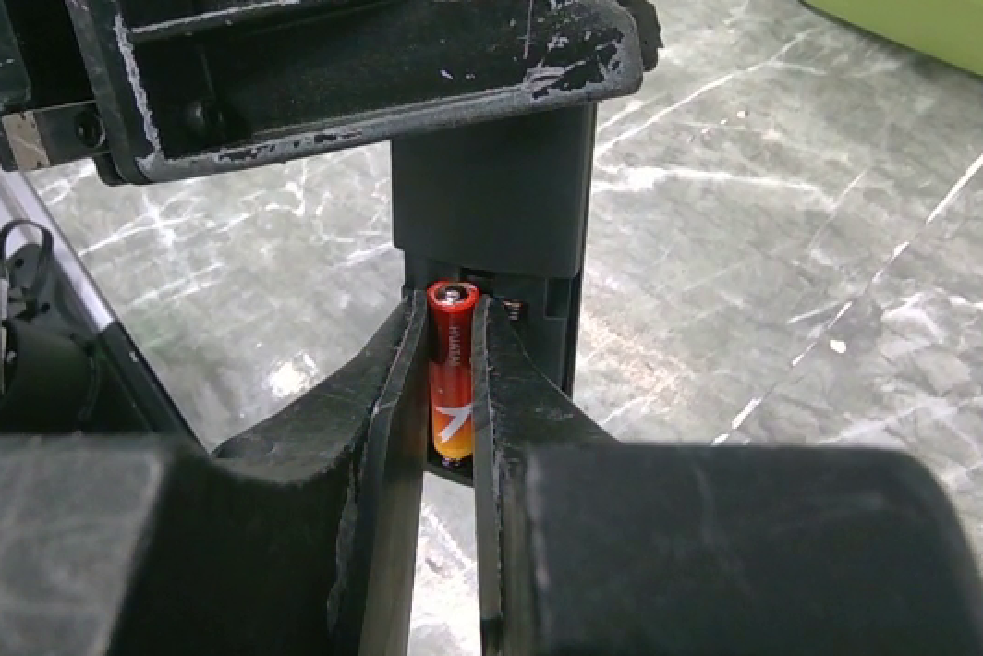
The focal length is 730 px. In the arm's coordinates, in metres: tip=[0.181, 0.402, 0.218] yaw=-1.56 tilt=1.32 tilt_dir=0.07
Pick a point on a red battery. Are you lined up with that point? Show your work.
Red battery: at (453, 302)
Where the gripper would land if lowered vertically: (451, 315)
Error right in the picture ~ 0.004 m
Error up in the picture ~ -0.001 m
Picture right, in the arm's axes = (cos(yaw), sin(yaw)) = (cos(-1.56), sin(-1.56)) = (0.011, -1.000)
Picture up, in the arm's axes = (-sin(yaw), cos(yaw)) = (1.000, 0.011)
Move = error right * picture right + error up * picture up = 0.004 * (0.011, -1.000) + (-0.001) * (1.000, 0.011) = (-0.001, -0.004) m
Goal = tip + move = (0.181, 0.402) + (-0.001, -0.004) = (0.180, 0.398) m
Length of the move = sqrt((-0.001)**2 + (-0.004)**2) = 0.004 m
Lined up (within 0.02 m)? 0.004 < 0.02, so yes
